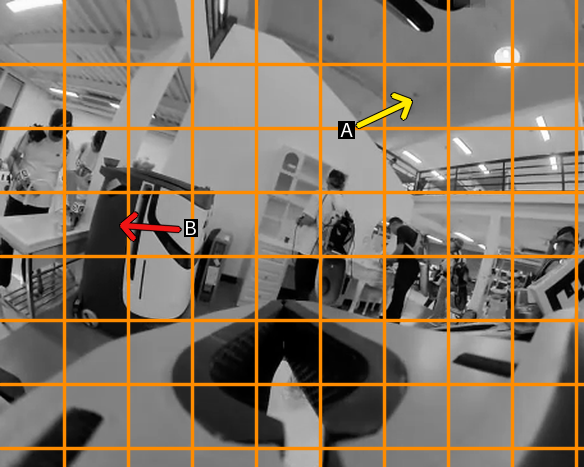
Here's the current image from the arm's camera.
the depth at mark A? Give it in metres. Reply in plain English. Looks like 4.95 m.
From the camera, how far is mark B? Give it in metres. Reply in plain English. About 0.82 m from the camera.
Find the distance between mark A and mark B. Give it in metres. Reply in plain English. Around 7.64 m, point to point.
